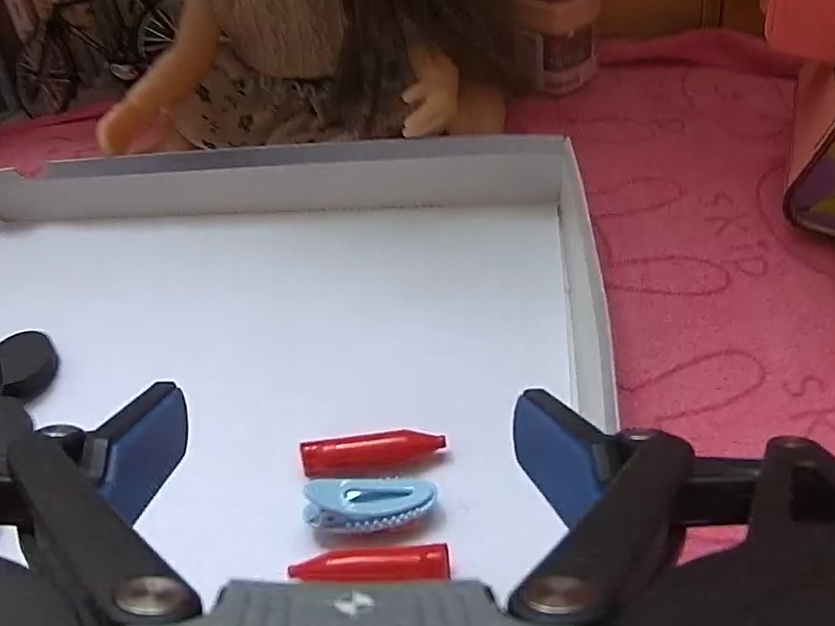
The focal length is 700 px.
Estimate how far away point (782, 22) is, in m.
0.25
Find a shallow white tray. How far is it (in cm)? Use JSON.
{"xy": [326, 288], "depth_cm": 27.9}
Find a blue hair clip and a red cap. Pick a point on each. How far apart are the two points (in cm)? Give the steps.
Blue hair clip: at (352, 504), depth ≈ 19.3 cm
Red cap: at (393, 449), depth ≈ 20.7 cm
Offset in the image plane ≈ 1.8 cm
Depth offset = 20.7 - 19.3 = 1.4 cm
Total distance = √(offset in the image plane² + depth offset²) = √(1.8² + 1.4²) = 2.3 cm
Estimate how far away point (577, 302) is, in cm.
23.7
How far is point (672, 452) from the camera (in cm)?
8.6
